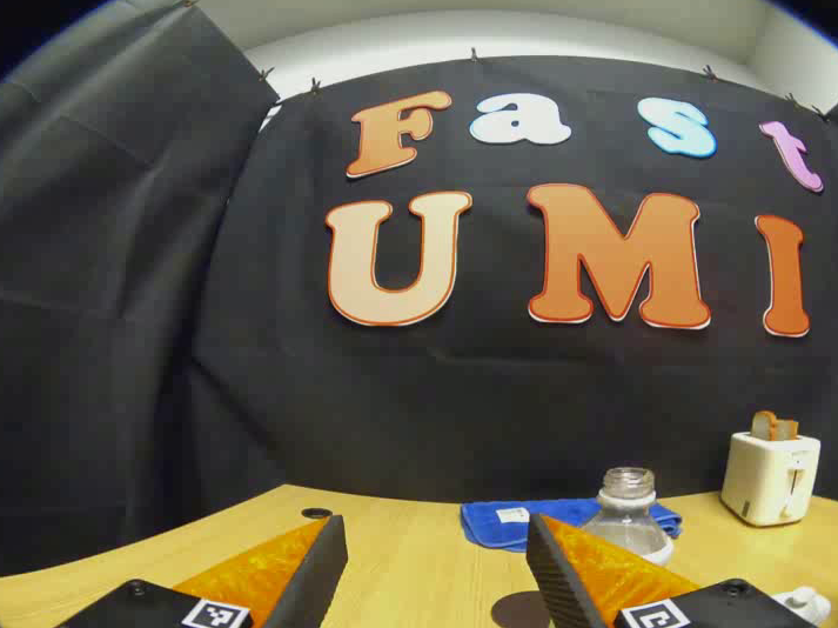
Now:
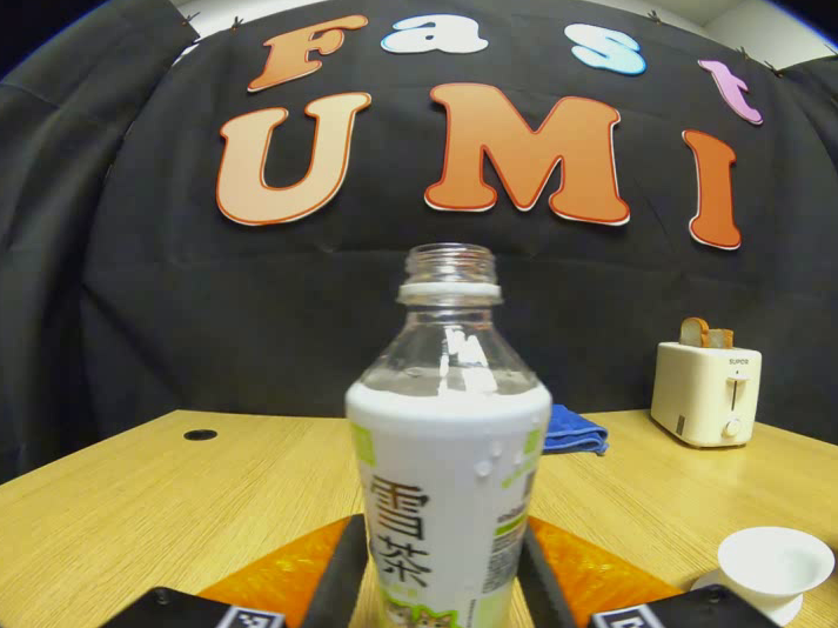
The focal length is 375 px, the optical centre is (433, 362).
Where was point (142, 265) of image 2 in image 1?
[254, 348]
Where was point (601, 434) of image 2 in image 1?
[676, 520]
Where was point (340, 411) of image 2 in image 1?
[448, 499]
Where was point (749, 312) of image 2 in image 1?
[813, 397]
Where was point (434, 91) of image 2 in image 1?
[530, 192]
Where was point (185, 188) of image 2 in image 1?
[293, 275]
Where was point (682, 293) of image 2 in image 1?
[754, 385]
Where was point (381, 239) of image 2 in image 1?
[489, 347]
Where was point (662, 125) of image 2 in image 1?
[735, 212]
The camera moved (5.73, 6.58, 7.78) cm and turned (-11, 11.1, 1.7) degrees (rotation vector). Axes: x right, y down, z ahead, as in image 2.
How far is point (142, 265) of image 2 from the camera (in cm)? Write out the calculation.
Same point in image 1: (254, 348)
Lens distortion: too large to triangulate
Depth ~ 56.9 cm
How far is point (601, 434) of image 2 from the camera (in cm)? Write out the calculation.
Same point in image 1: (676, 520)
Lens distortion: too large to triangulate
Depth ~ 51.5 cm
